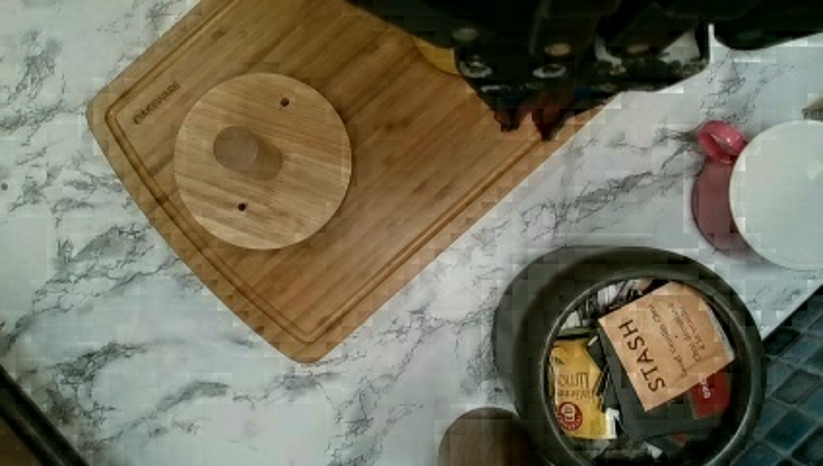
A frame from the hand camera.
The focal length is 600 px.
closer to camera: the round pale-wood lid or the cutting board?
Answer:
The round pale-wood lid
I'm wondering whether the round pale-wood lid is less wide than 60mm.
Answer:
No
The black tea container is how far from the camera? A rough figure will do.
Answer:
389mm
